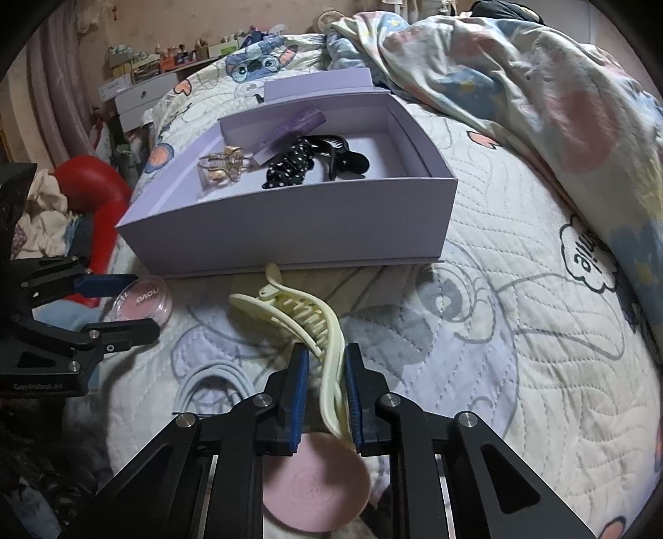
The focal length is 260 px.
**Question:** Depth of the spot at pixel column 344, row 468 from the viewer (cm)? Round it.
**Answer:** 9 centimeters

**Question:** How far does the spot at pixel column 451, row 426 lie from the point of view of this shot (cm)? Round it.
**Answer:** 7 centimeters

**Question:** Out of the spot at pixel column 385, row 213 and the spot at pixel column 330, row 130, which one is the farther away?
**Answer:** The spot at pixel column 330, row 130

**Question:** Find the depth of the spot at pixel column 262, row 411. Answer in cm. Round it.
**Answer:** 7 centimeters

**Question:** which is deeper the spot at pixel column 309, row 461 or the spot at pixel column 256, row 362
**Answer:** The spot at pixel column 256, row 362

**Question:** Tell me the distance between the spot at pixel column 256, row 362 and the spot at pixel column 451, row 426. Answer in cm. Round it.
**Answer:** 11 centimeters

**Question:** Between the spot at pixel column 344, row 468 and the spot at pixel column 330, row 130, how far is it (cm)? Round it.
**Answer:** 33 centimeters

